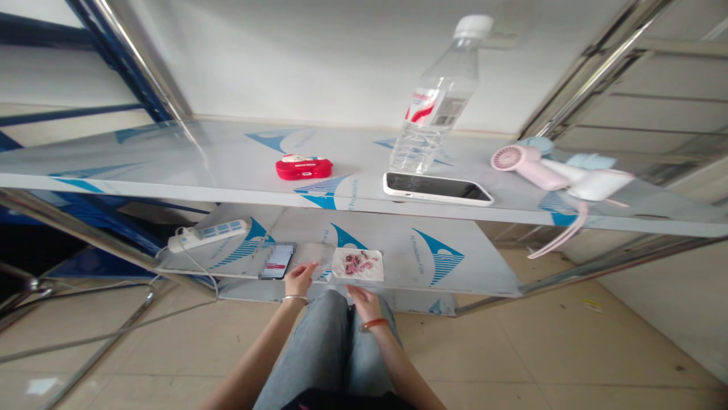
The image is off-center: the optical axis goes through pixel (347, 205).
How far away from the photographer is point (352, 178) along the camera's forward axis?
0.977 feet

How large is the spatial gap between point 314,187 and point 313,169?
0.123 ft

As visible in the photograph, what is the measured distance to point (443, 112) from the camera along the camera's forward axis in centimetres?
22.4

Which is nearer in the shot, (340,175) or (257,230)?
(340,175)

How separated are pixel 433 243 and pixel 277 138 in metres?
0.711

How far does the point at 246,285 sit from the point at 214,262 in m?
0.343

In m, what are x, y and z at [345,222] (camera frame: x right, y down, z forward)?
(-0.010, 0.097, 0.795)

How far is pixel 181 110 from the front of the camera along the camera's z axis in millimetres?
592

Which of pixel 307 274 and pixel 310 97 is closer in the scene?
pixel 307 274

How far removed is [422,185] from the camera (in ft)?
1.117

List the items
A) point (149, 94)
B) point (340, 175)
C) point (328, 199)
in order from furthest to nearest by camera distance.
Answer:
point (149, 94), point (340, 175), point (328, 199)

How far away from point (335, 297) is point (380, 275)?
6.43 inches

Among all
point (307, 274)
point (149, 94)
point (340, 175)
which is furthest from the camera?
point (149, 94)

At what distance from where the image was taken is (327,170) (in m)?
0.294

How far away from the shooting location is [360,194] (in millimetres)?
257

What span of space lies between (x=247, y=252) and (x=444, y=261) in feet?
2.270

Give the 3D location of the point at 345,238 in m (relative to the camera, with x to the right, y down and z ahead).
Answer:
(-0.010, 0.168, 0.717)

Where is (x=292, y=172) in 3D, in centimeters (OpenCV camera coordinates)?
(-8.3, -6.7, 27.2)

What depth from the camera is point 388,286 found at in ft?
1.870

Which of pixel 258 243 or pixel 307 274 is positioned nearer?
pixel 307 274

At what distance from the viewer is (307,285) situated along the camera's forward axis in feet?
1.317

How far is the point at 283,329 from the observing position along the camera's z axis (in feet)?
1.077

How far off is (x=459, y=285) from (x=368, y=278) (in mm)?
279
